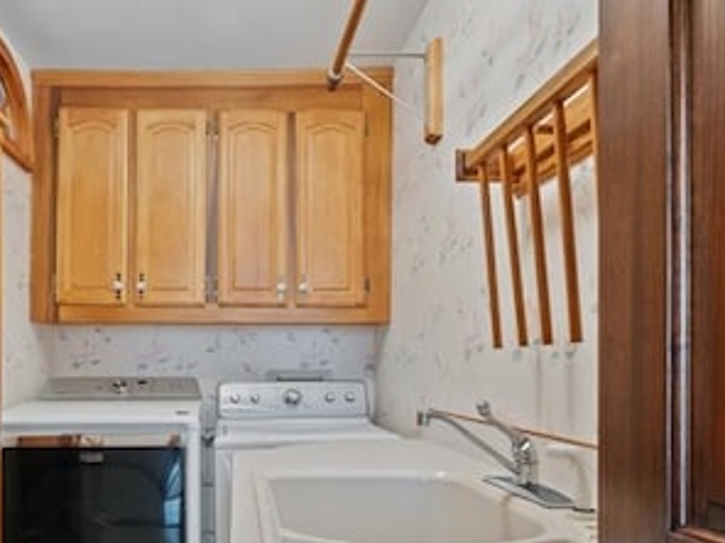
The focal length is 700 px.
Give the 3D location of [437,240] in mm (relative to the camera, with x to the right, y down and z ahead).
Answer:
(225, -88, 2410)

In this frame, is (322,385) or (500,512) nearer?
(500,512)

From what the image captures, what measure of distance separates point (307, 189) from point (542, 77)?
1596mm

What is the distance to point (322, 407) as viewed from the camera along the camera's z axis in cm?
303

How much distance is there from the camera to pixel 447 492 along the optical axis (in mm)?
1567

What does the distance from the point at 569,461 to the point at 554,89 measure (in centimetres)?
67

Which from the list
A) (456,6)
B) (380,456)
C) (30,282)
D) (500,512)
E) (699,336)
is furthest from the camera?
(30,282)

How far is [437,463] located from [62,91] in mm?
2301

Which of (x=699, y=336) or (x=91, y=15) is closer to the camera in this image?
(x=699, y=336)

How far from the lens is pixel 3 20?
254 centimetres

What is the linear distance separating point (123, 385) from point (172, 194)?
886mm

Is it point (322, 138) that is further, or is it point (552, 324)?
point (322, 138)

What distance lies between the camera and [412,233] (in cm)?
276

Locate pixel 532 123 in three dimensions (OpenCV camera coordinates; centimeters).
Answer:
(31, -27, 148)

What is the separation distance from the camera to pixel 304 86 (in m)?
3.17

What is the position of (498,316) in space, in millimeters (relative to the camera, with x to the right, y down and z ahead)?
(312, 117, 1770)

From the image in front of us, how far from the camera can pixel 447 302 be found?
7.45 ft

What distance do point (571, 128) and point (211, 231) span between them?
6.26ft

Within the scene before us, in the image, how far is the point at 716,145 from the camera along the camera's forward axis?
0.68m

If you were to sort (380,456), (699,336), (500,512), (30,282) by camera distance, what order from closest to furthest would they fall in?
1. (699,336)
2. (500,512)
3. (380,456)
4. (30,282)

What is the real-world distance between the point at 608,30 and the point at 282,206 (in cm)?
232

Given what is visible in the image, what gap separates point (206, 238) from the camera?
3.02 metres

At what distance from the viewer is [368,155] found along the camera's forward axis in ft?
10.5
